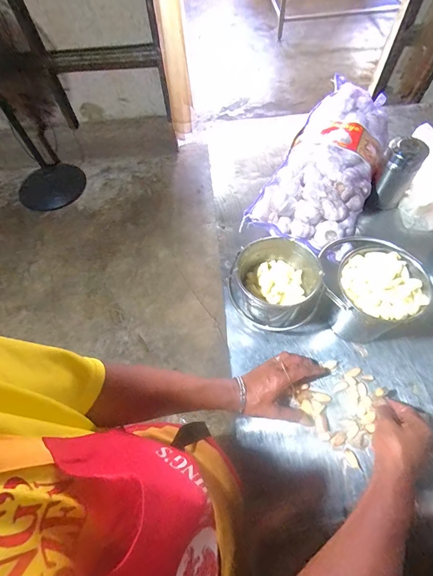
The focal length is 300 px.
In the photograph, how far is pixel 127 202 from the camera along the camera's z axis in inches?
72.99

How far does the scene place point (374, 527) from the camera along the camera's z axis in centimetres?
31.9

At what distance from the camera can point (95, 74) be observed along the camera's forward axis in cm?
161.6

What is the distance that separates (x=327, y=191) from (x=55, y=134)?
2005 millimetres

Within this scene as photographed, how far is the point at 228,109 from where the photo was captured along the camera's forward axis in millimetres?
2297

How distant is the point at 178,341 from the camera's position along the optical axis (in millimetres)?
1400

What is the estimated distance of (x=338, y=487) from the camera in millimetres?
453

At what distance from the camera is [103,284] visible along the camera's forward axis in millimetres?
1538

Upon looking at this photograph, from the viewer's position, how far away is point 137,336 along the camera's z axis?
4.621 feet

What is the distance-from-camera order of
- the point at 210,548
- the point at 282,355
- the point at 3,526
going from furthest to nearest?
the point at 282,355, the point at 210,548, the point at 3,526

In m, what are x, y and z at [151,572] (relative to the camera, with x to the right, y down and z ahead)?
(-0.053, 0.230, 0.244)

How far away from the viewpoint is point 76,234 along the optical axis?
1.738 metres

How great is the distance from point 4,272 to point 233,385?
4.921ft

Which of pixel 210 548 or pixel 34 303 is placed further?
pixel 34 303

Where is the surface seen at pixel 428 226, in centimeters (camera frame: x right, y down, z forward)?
(46.3, -13.4, 66.1)

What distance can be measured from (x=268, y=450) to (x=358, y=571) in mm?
211

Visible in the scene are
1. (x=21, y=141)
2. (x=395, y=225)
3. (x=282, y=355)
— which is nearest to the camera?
(x=282, y=355)

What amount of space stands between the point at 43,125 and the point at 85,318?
1273 mm

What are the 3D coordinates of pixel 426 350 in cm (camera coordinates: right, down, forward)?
(37.4, 11.2, 54.0)

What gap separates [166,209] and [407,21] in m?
1.506

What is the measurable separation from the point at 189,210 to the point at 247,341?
1399mm

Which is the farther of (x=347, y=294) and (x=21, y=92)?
(x=21, y=92)

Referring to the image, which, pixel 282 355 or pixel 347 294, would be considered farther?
pixel 282 355
